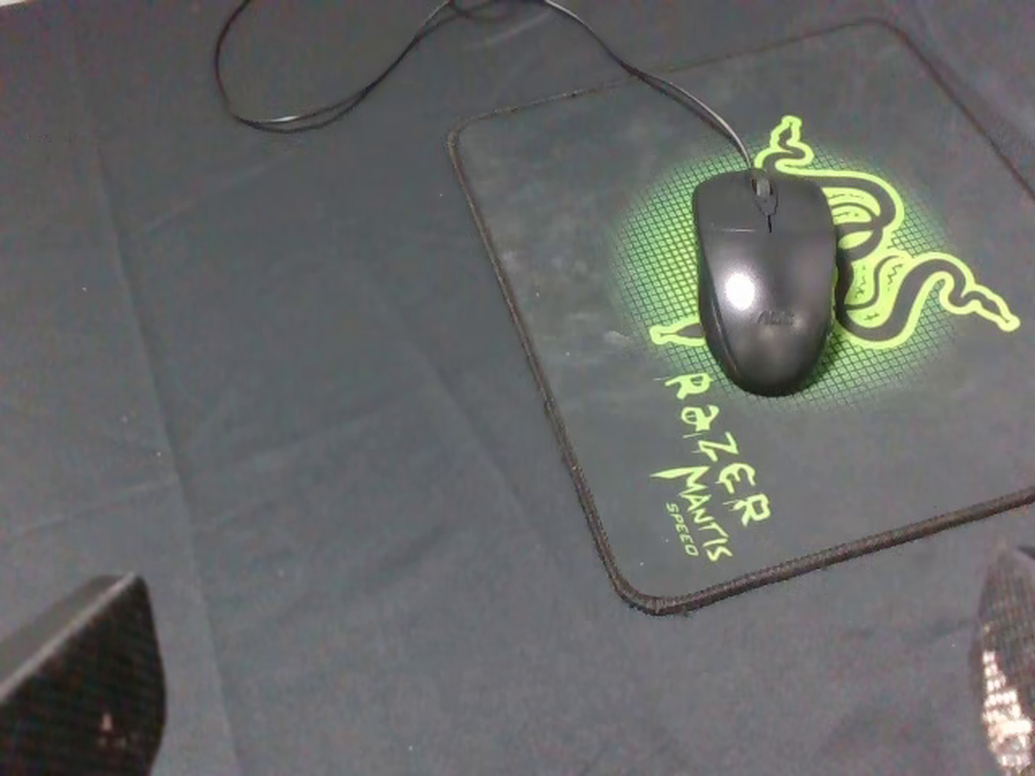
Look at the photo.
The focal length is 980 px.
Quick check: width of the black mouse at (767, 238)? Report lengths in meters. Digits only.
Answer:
0.053
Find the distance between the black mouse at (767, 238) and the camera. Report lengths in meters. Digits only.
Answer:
0.402
